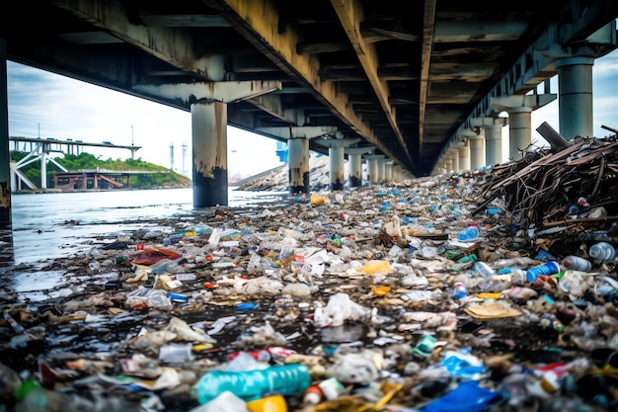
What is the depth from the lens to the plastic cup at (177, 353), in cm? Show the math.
Edges: (158, 354), (192, 354)
Real size parallel to the image plane ≈ 14.6 cm
Apparent size = 192 - 158 = 34 px
Focal length ≈ 470 px
Distance from the camera = focal length * real size / apparent size = 470 * 14.6 / 34 = 201.8 cm
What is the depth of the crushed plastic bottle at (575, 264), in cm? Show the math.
Edges: (562, 261), (592, 266)
Real size parallel to the image plane ≈ 20.8 cm
Apparent size = sqrt((592 - 562)^2 + (266 - 261)^2) = 30 px
Distance from the camera = focal length * real size / apparent size = 470 * 20.8 / 30 = 325.9 cm
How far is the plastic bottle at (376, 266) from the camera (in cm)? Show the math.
Edges: (362, 268), (390, 265)
Real size parallel to the image plane ≈ 22.6 cm
Apparent size = sqrt((390 - 362)^2 + (268 - 265)^2) = 28 px
Distance from the camera = focal length * real size / apparent size = 470 * 22.6 / 28 = 379.4 cm
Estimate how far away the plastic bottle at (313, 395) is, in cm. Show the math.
Edges: (313, 385), (313, 405)
Real size parallel to the image plane ≈ 6.9 cm
Apparent size = 405 - 385 = 20 px
Distance from the camera = focal length * real size / apparent size = 470 * 6.9 / 20 = 162.2 cm
